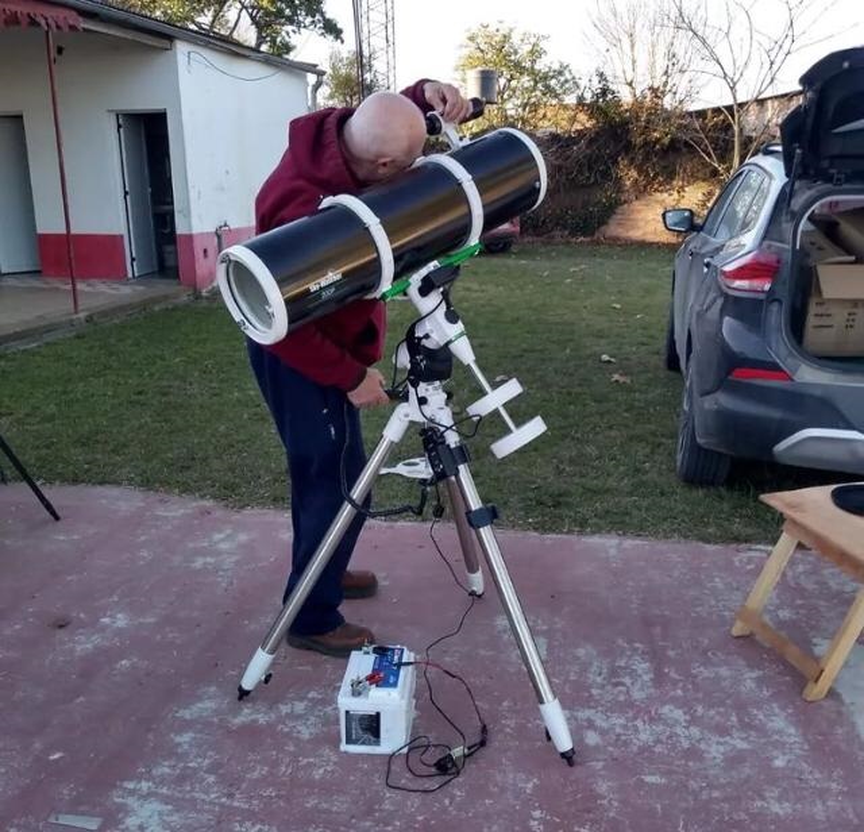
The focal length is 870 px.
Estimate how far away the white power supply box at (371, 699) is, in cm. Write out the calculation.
Endpoints: (376, 644), (376, 754)
True size ≈ 30.6 cm
Size in the image = 754 - 644 = 110 px
Depth = focal length × true size / size in the image = 870 × 30.6 / 110 = 242.0 cm
